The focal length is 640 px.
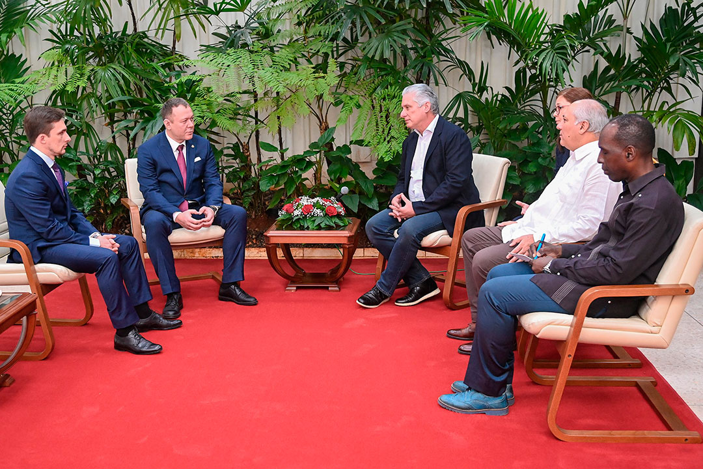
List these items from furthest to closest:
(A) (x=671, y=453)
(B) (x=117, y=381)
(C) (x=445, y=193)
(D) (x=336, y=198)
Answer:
(D) (x=336, y=198) > (C) (x=445, y=193) > (B) (x=117, y=381) > (A) (x=671, y=453)

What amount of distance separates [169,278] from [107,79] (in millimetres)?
1842

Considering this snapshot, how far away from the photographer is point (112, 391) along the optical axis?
309cm

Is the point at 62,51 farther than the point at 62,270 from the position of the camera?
Yes

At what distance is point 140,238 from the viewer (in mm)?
4371

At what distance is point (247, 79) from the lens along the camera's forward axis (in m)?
5.25

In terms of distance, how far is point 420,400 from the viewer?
9.62 feet

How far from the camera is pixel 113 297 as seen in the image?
352 cm

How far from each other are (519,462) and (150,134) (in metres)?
3.66

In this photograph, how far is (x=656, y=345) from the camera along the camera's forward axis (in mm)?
2584

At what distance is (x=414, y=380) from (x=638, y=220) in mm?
1296

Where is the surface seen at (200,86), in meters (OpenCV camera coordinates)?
(-1.21, -1.18, 5.15)

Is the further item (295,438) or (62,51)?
(62,51)

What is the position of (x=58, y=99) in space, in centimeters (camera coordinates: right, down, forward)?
(-264, -121, 577)

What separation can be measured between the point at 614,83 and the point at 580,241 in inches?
105

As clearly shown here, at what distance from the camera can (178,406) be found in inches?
116

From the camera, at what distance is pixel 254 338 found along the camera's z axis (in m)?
3.71

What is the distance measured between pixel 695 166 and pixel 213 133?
4.21 meters

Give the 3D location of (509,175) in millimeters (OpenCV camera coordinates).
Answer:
(1251, -467, 5090)

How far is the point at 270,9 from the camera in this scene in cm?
521

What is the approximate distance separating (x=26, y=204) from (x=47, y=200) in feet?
0.37

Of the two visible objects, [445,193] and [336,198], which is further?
[336,198]

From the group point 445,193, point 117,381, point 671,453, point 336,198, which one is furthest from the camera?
point 336,198
